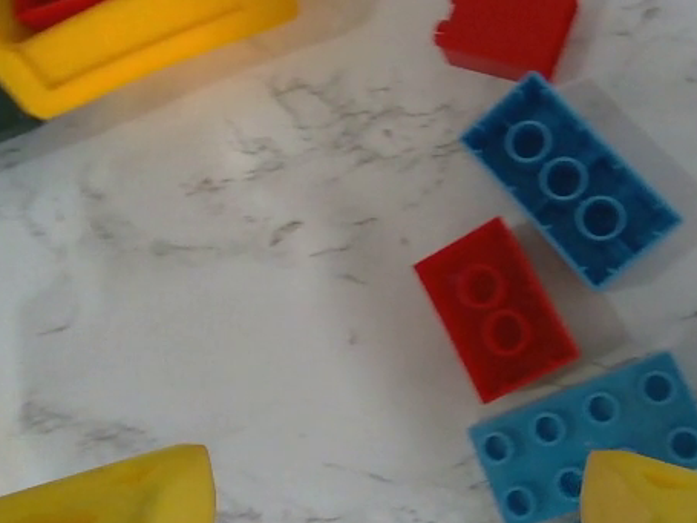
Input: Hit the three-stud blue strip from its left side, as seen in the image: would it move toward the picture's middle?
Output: no
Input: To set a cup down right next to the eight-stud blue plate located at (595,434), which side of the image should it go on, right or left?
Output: right
